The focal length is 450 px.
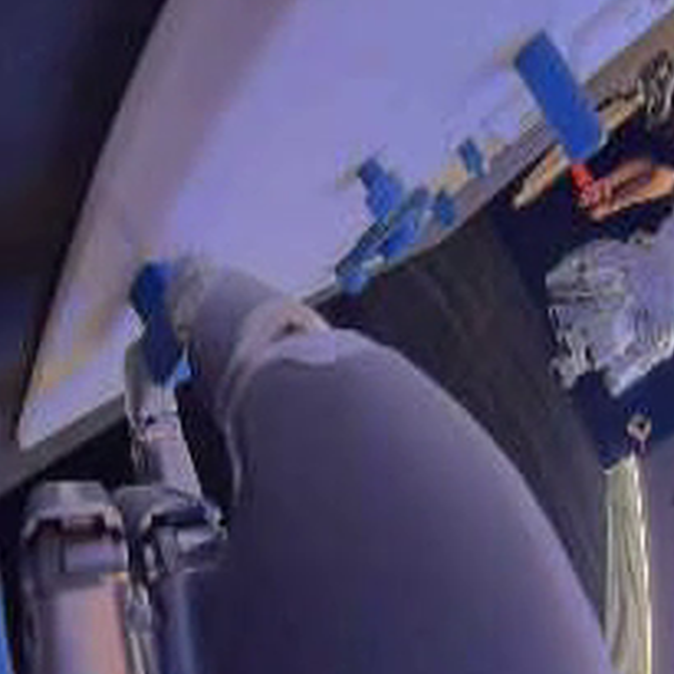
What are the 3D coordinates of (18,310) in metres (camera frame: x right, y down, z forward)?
(-0.084, -0.009, 0.099)

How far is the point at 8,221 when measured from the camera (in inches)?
2.98

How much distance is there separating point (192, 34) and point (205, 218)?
36 mm

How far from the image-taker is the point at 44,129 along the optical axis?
6.8 centimetres

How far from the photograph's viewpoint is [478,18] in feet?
0.33

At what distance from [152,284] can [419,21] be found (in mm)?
84

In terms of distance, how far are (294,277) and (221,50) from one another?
16.4cm

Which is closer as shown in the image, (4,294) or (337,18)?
(337,18)

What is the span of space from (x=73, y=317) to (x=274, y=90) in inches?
3.03

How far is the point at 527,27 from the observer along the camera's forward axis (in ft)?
0.41

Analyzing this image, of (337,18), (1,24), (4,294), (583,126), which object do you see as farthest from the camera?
(583,126)

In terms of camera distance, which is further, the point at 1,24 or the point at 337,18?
the point at 337,18

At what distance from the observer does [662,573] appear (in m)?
1.80

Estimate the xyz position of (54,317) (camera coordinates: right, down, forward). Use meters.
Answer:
(-0.076, -0.007, 0.105)

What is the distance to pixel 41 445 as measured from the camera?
185 mm

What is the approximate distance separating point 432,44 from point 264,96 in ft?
0.15

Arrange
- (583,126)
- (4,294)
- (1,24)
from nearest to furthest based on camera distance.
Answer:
1. (1,24)
2. (4,294)
3. (583,126)

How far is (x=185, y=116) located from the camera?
7.3 centimetres

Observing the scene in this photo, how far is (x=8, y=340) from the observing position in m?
0.10

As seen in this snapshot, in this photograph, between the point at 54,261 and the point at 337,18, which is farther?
the point at 54,261

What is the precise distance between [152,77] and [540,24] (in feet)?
0.41

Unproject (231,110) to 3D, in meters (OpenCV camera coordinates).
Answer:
(-0.017, -0.031, 0.072)

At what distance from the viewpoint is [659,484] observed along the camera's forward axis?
2250 millimetres
